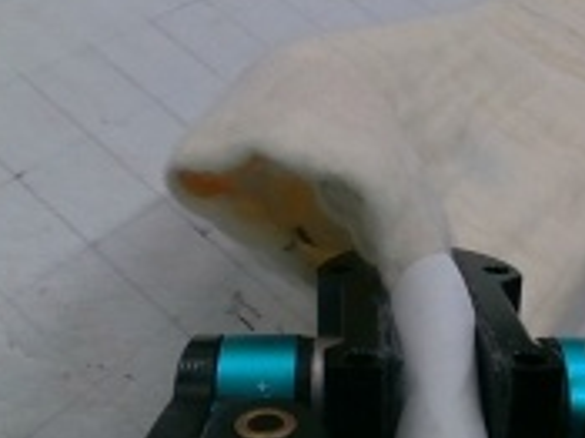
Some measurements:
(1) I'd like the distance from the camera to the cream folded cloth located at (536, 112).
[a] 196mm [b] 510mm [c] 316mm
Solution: [a] 196mm
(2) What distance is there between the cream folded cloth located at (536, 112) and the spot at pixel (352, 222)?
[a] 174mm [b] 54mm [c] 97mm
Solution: [c] 97mm
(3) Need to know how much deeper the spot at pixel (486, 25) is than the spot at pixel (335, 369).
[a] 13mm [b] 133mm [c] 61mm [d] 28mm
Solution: [b] 133mm
